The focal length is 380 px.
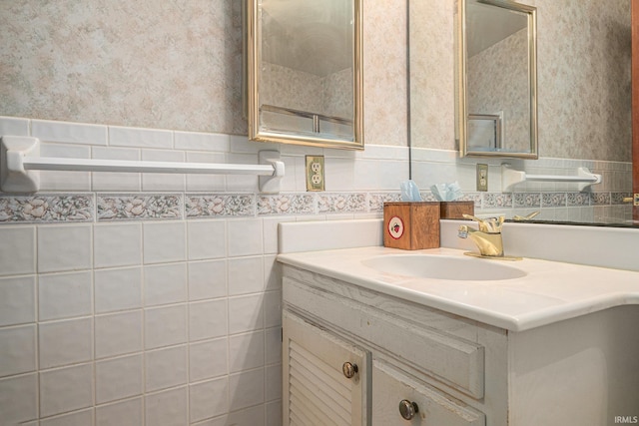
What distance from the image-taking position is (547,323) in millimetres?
533

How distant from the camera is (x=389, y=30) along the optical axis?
140cm

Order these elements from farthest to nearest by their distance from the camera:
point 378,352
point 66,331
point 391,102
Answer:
point 391,102 > point 66,331 > point 378,352

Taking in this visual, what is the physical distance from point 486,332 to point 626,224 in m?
0.54

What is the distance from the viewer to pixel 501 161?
1152 mm

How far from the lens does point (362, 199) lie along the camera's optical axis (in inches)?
52.3

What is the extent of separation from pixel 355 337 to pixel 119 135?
75 cm

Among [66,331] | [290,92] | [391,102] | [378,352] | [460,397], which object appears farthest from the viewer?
[391,102]

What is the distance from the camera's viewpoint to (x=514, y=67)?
1093mm

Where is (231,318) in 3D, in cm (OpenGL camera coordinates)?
(-25, -30, -109)

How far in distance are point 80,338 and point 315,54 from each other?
102 centimetres

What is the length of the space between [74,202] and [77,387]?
443mm

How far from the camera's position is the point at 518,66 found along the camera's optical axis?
1.08 m

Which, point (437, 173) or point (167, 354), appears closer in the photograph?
point (167, 354)

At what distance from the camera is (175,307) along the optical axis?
1.03 meters

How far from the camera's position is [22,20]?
0.87 metres

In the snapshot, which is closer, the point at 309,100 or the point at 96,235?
the point at 96,235

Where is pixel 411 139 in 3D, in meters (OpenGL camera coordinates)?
(0.34, 0.28, -1.43)

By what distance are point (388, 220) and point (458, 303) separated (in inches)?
28.5

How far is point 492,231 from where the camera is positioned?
1039 mm

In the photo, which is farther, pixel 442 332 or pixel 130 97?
pixel 130 97

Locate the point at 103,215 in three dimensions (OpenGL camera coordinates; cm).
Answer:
(-53, -1, -94)

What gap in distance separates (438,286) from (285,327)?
1.81ft
